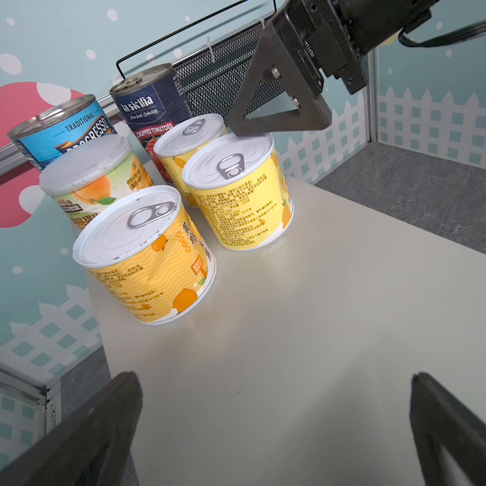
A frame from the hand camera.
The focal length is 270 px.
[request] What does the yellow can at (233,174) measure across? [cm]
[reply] 6.8 cm
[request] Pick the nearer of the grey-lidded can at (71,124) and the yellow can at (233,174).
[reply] the yellow can
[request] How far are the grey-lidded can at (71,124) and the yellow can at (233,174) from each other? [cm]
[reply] 17.7 cm
